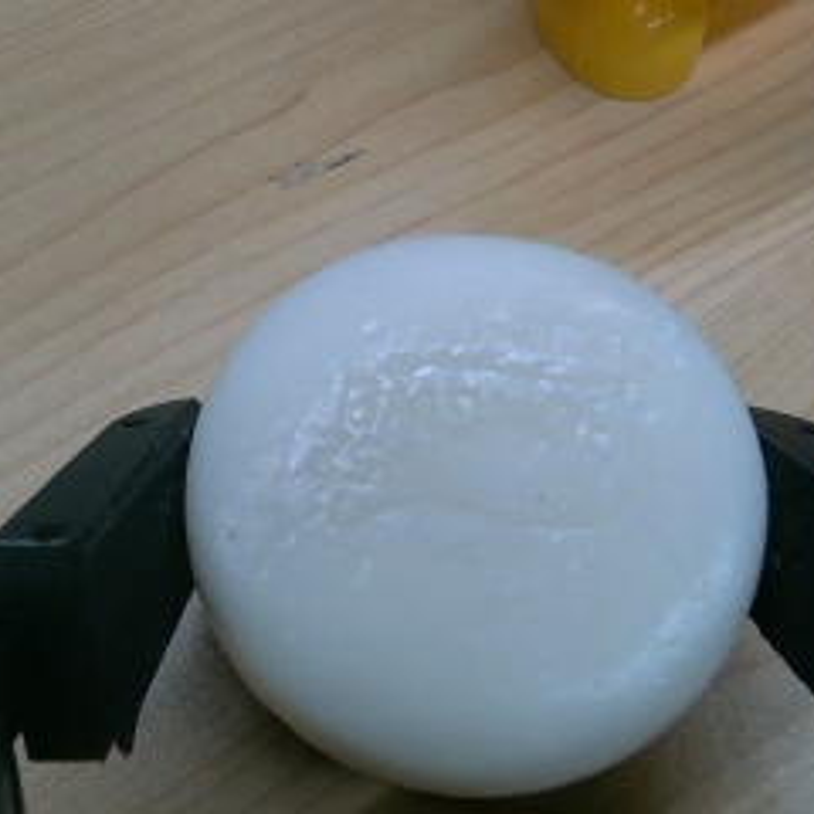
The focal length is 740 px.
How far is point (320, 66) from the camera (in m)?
0.158
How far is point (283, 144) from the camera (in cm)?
14.8
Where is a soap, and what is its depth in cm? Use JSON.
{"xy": [476, 473], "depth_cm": 7.5}
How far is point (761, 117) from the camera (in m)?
0.147
